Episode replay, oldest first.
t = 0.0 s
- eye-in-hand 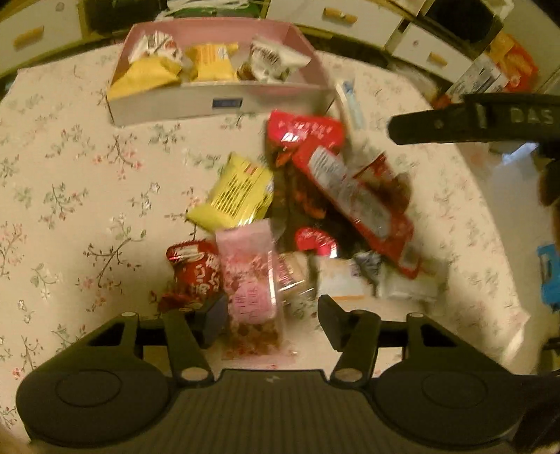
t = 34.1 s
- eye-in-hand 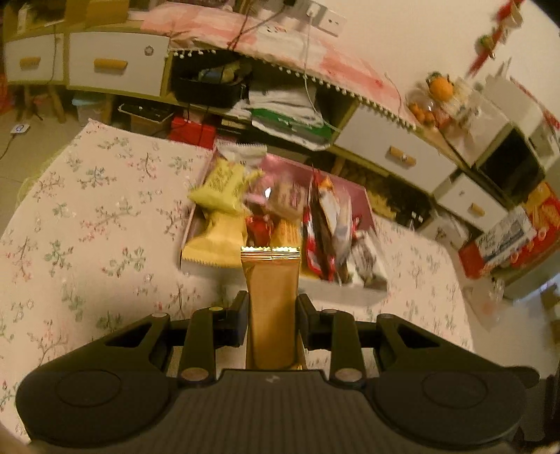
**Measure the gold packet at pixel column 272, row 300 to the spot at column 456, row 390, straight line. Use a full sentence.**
The distance separating the gold packet at pixel column 272, row 300 and the spot at column 456, row 390 is roughly 11.2 cm.

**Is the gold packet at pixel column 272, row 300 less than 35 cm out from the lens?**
yes

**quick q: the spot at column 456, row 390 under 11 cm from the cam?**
yes

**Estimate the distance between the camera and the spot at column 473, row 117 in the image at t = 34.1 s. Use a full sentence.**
Measured from the camera, the spot at column 473, row 117 in the image at t = 34.1 s is 69.3 cm away.

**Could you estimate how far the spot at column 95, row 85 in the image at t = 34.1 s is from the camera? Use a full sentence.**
The distance between the lens and the spot at column 95, row 85 in the image at t = 34.1 s is 57.2 cm.

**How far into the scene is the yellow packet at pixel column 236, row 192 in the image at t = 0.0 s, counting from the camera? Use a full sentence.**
Seen from the camera, the yellow packet at pixel column 236, row 192 in the image at t = 0.0 s lies at a depth of 19.7 cm.

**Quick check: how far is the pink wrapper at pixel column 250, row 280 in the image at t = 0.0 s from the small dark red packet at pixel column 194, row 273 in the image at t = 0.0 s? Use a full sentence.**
The vector from the pink wrapper at pixel column 250, row 280 in the image at t = 0.0 s to the small dark red packet at pixel column 194, row 273 in the image at t = 0.0 s has a length of 3.8 cm.

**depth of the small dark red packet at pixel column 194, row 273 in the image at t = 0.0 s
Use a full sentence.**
The depth at the small dark red packet at pixel column 194, row 273 in the image at t = 0.0 s is 16.7 cm.

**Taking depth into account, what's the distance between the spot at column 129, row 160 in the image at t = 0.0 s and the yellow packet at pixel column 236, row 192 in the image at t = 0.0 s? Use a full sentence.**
The vector from the spot at column 129, row 160 in the image at t = 0.0 s to the yellow packet at pixel column 236, row 192 in the image at t = 0.0 s has a length of 11.6 cm.

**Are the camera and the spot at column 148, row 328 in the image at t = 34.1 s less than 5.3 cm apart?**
no

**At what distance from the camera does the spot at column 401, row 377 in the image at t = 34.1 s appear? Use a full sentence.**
The distance from the camera to the spot at column 401, row 377 in the image at t = 34.1 s is 5.3 cm.

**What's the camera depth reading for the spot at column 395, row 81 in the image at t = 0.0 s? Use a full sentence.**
Along the camera's viewing axis, the spot at column 395, row 81 in the image at t = 0.0 s is 40.5 cm out.

